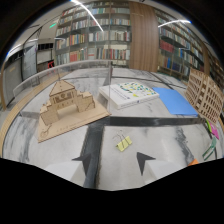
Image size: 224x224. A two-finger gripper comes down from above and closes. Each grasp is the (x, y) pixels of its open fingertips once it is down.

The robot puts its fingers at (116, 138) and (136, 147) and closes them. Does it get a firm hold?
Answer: Yes

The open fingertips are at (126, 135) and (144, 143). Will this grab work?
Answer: No

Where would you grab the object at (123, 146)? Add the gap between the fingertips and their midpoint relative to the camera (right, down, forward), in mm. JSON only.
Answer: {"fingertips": [[119, 139], [130, 150]], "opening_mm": 43, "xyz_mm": [32, 83, 212]}

